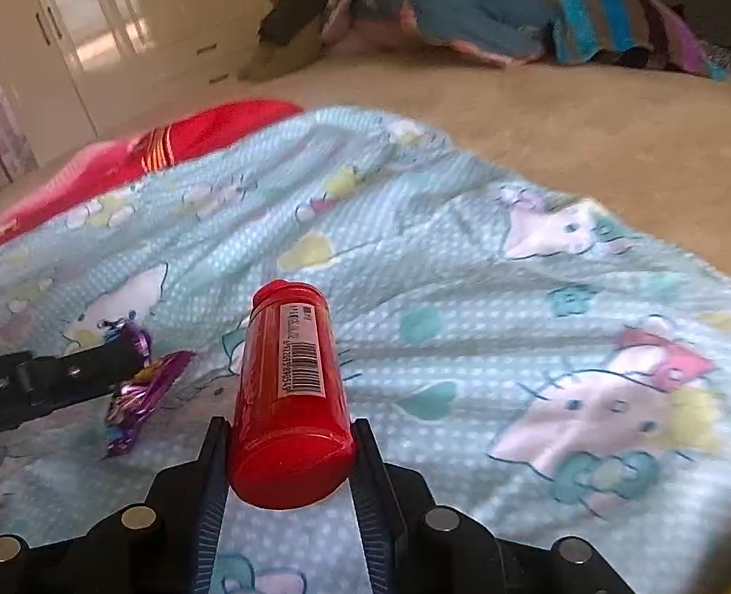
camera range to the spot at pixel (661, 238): 288 millimeters
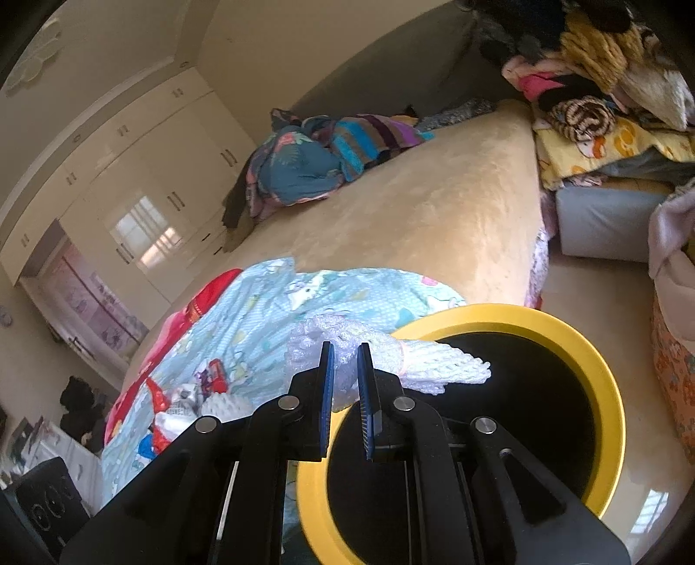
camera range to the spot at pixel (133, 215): 2076 millimeters
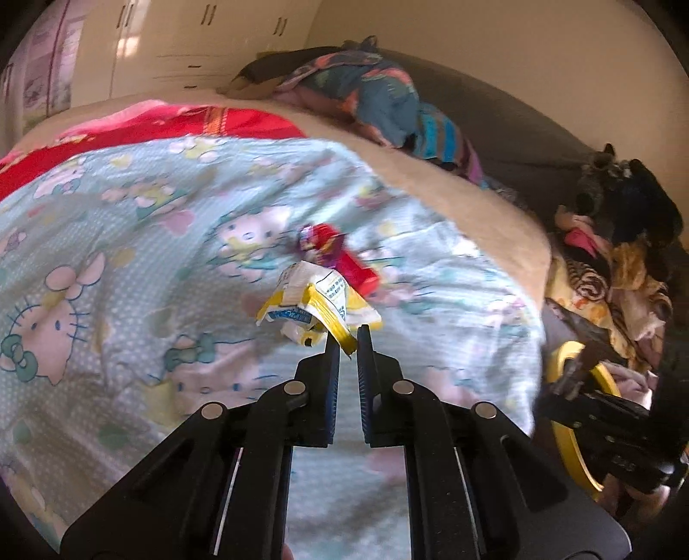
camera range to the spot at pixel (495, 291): 328 millimeters
